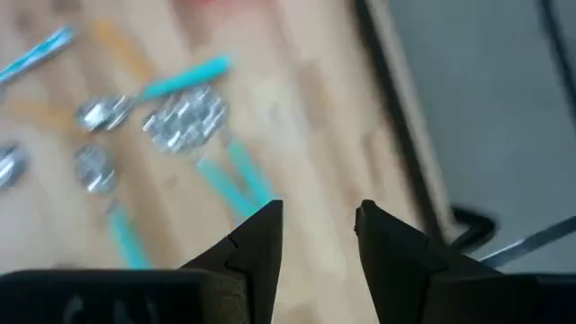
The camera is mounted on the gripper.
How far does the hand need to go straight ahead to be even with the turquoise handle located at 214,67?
About 11 in
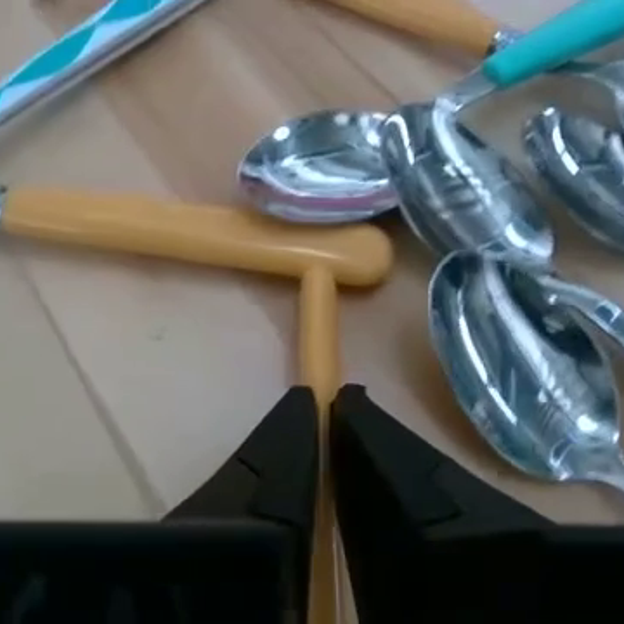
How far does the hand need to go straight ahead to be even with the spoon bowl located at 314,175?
About 2 in
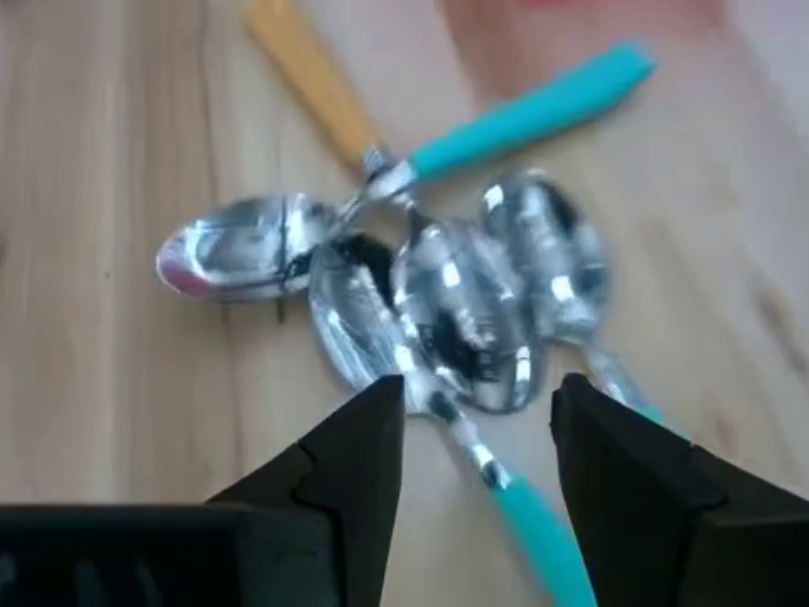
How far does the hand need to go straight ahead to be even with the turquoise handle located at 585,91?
About 5 in
